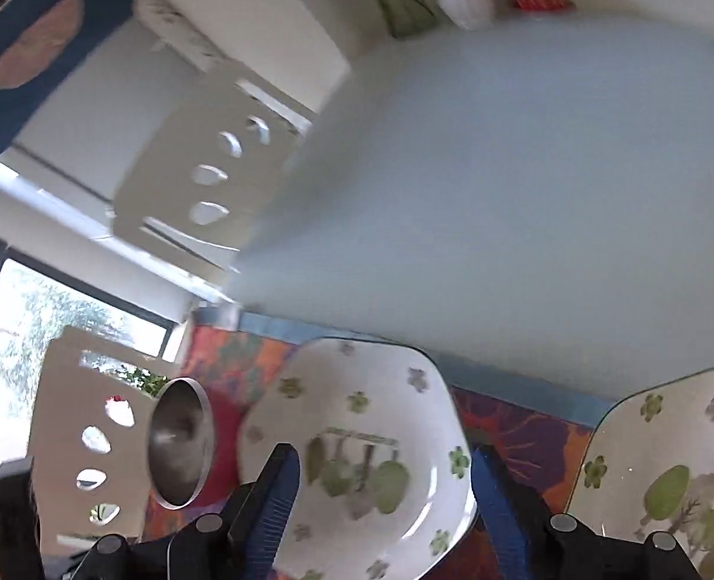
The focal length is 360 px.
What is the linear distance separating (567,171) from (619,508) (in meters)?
0.265

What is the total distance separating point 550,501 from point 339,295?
0.811 feet

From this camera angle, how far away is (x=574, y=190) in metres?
0.255

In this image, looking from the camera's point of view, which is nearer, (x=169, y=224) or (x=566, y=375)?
(x=566, y=375)

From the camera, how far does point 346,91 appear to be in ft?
1.797

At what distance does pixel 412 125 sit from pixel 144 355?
47.5 cm

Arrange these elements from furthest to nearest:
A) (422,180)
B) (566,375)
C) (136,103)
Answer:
1. (136,103)
2. (422,180)
3. (566,375)

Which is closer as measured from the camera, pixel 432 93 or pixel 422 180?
pixel 422 180

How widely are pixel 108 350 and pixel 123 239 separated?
15.5cm

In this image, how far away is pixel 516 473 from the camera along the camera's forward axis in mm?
189

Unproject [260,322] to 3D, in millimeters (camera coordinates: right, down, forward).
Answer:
(-104, 33, 380)

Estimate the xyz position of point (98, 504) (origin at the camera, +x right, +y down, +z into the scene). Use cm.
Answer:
(-40.1, 29.4, 36.9)

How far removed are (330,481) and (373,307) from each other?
14.9 centimetres

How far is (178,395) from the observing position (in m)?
0.310

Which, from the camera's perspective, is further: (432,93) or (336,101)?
(336,101)

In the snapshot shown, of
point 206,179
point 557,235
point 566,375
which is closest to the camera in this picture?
point 566,375

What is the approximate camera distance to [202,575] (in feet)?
0.164

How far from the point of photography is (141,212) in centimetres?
44.1

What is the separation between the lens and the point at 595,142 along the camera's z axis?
0.261 metres

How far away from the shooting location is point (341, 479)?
0.248 metres

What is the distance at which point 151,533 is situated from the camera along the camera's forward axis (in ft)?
1.210

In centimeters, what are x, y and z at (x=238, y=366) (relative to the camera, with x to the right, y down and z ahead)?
(-12.6, 7.8, 36.5)

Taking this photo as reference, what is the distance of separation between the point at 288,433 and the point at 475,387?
0.161 metres
